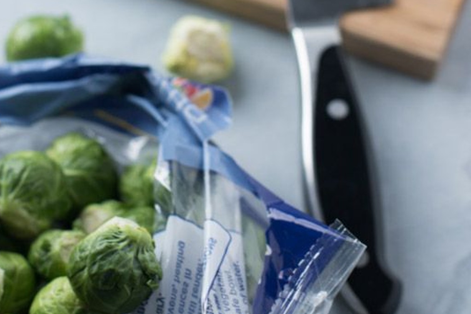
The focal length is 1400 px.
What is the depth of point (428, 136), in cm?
65.0
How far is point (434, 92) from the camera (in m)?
0.66
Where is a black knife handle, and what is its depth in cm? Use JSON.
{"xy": [351, 184], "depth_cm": 61.0}
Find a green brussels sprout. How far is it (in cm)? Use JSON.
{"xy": [114, 267], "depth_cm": 51.3}
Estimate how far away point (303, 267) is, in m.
0.52
